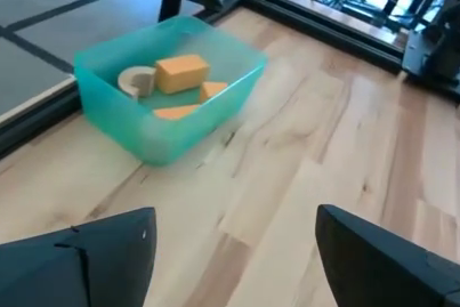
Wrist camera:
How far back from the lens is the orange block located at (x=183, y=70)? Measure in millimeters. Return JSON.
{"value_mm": 432}
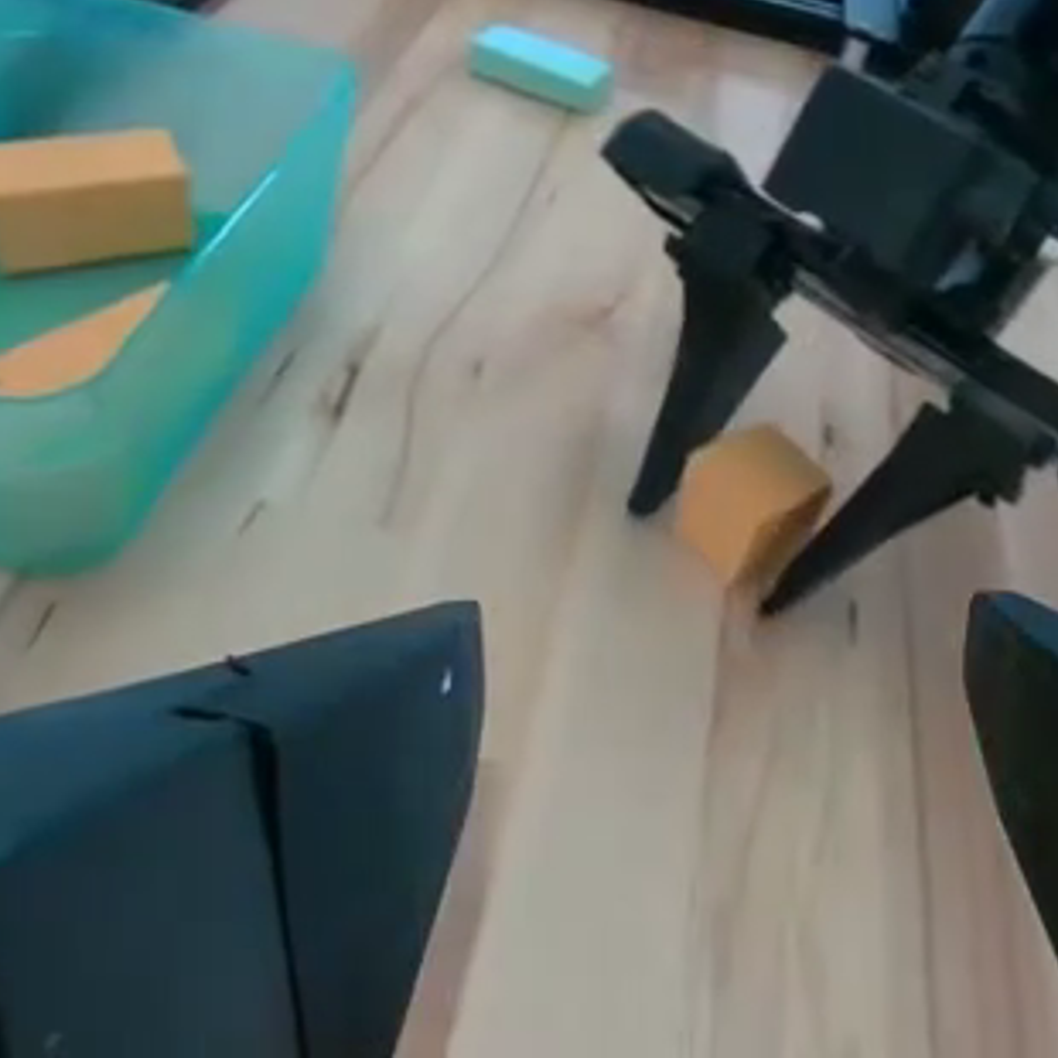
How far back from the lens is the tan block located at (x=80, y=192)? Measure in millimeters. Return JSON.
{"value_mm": 335}
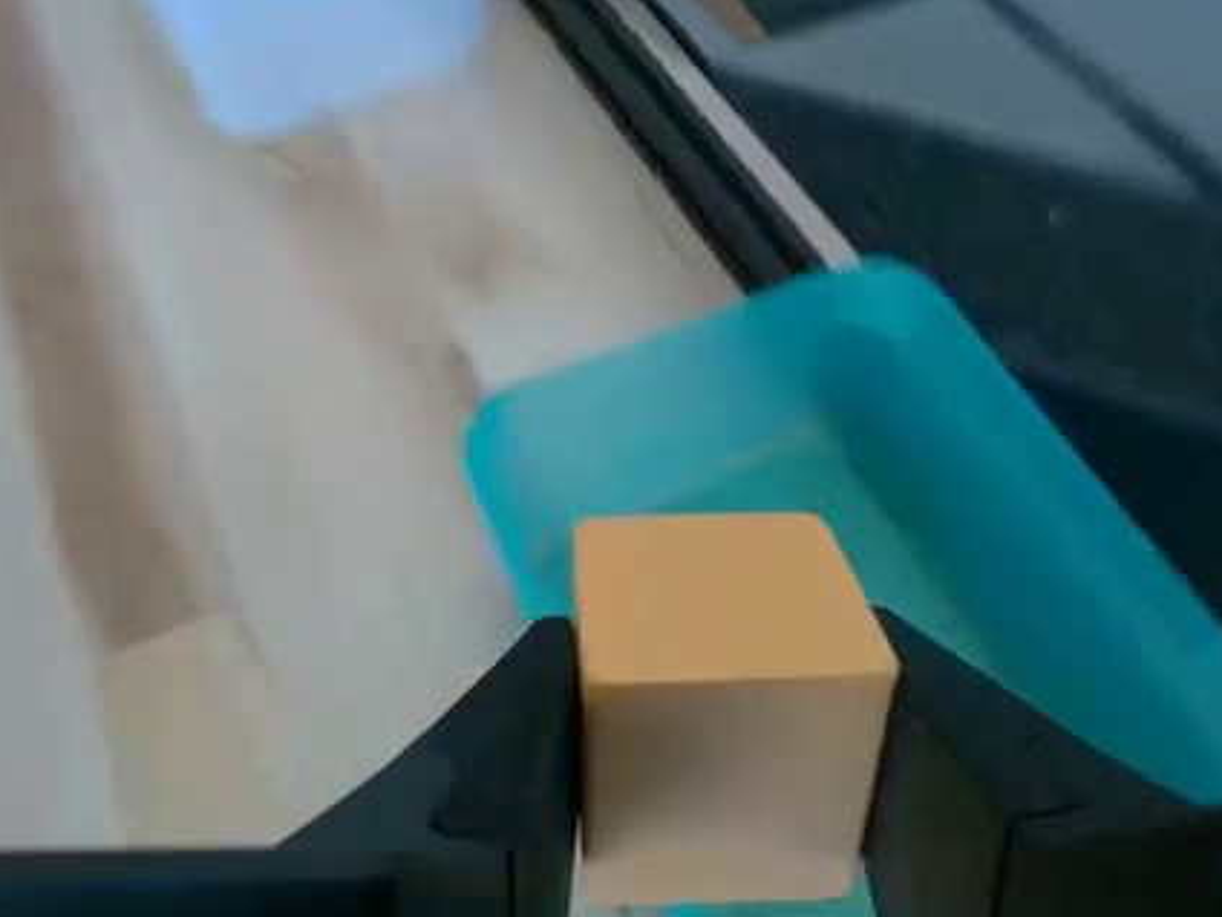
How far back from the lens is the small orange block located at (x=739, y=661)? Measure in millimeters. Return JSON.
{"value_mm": 83}
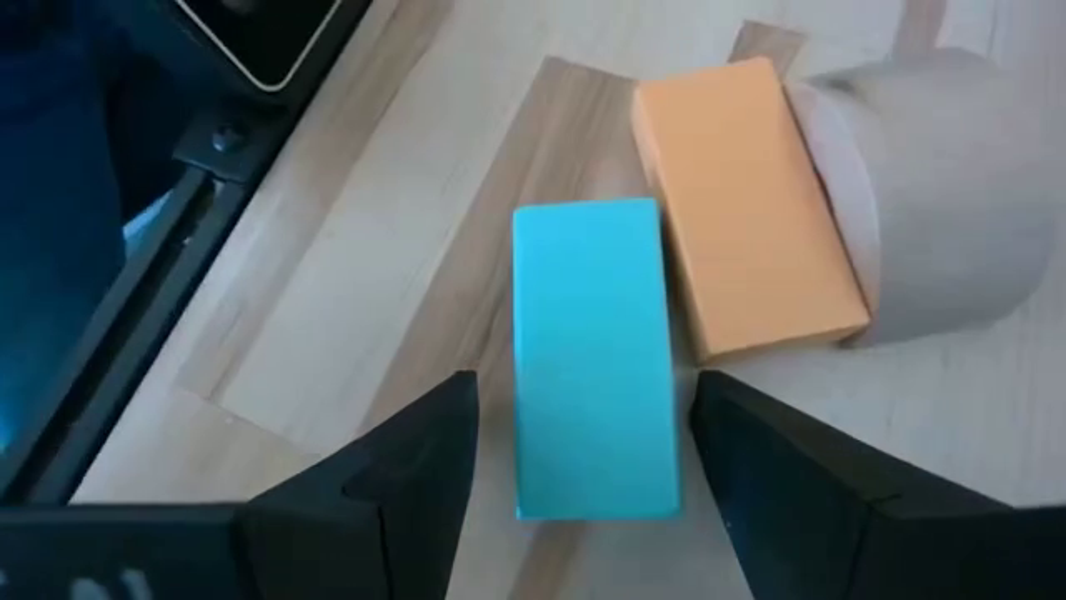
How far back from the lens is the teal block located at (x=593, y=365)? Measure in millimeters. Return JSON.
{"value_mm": 86}
